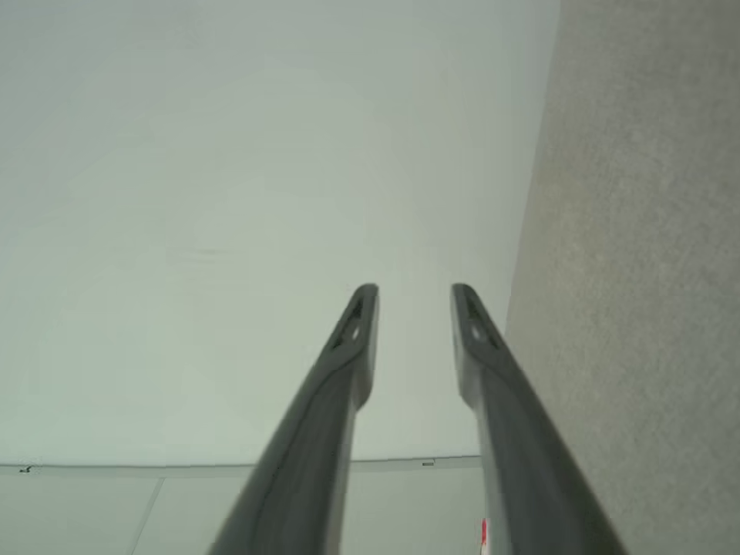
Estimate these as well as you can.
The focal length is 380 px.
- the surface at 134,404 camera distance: 0.896 m
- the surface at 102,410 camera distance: 0.914 m
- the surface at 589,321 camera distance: 0.205 m
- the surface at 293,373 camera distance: 0.863 m
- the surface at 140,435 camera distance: 0.961 m
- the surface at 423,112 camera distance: 0.555 m
